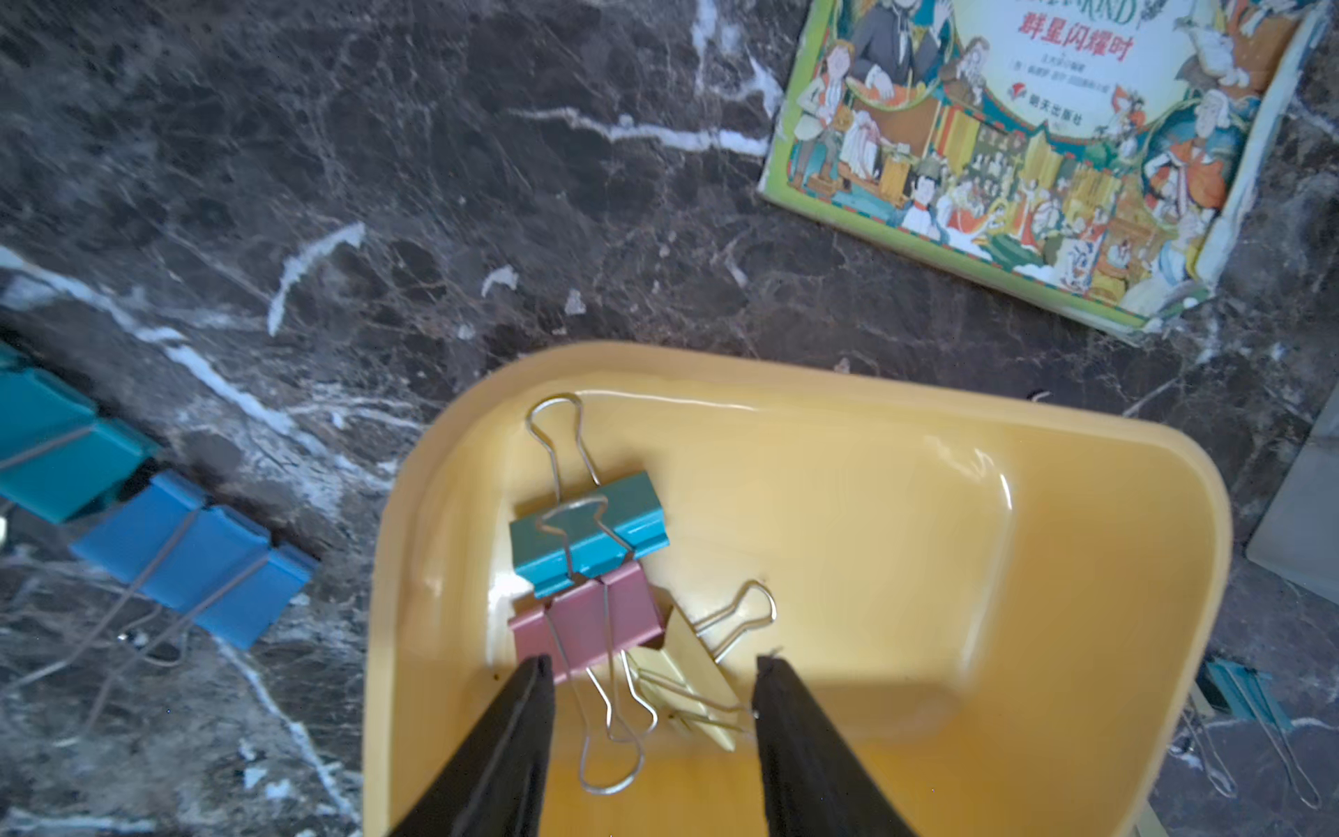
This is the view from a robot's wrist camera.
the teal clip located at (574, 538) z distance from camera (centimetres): 15.1
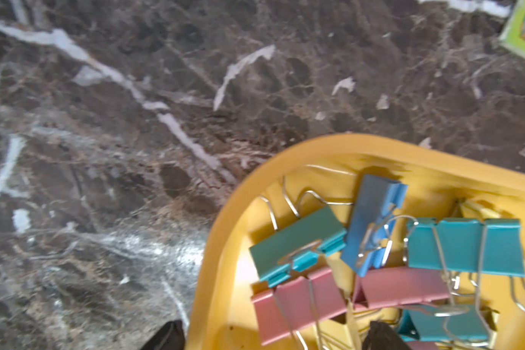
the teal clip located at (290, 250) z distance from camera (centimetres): 13.3
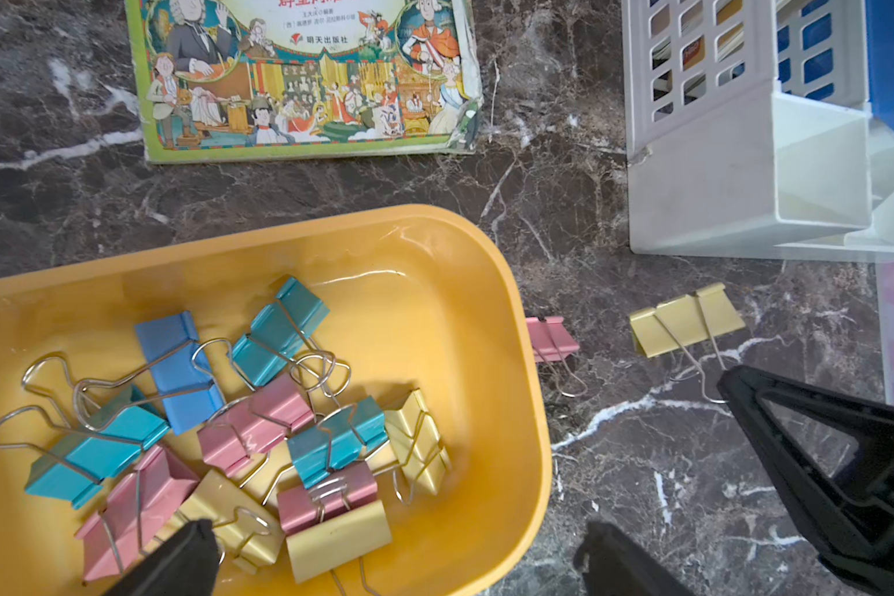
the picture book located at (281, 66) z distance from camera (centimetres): 21.0
